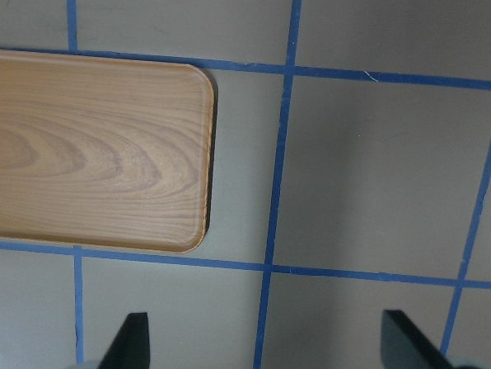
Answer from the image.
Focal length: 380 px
Query: Check the distance from my fingertips to the tray located at <88, 149>. Report lengths in inches.
Result: 14.2 inches
